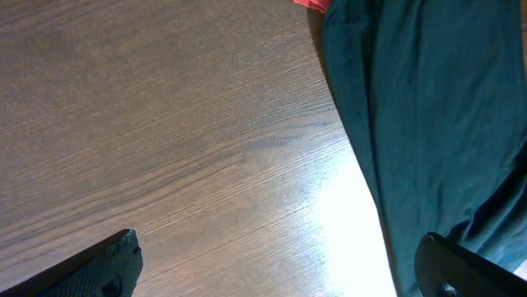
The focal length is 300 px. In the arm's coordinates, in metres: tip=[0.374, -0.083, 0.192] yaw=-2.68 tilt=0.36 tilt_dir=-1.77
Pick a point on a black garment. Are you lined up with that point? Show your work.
Black garment: pixel (465, 179)
Where the gripper would land: (231, 144)
Error right in the image: about 0.264 m
Error up in the image: about -0.045 m
Image right, in the arm's axes = (cos(yaw), sin(yaw)) = (cos(-2.68), sin(-2.68)) = (-0.895, -0.445)
Image up, in the arm's axes = (-sin(yaw), cos(yaw)) = (0.445, -0.895)
Move = error right * image right + error up * image up = 0.264 * (-0.895, -0.445) + (-0.045) * (0.445, -0.895) = (-0.256, -0.077) m
New position = tip + move = (0.374, -0.083) + (-0.256, -0.077) = (0.118, -0.160) m
Length of the move = sqrt((-0.256)^2 + (-0.077)^2) = 0.267 m
Lined up (within 0.02 m)? 0.267 >= 0.02, so no
